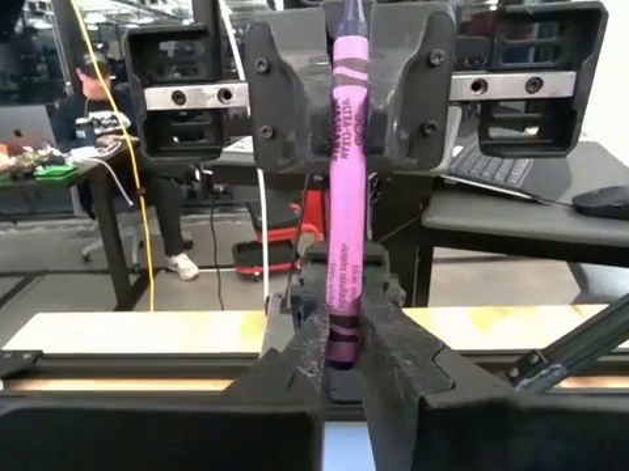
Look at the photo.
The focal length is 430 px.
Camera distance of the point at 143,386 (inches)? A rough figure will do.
About 16 in
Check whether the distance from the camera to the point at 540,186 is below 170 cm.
Yep
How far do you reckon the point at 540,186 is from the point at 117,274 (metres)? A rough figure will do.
About 1.81 m
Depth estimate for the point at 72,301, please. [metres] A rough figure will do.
About 2.13 m
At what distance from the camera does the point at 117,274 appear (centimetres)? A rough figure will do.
About 194 cm
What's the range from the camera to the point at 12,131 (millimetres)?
About 1802 mm
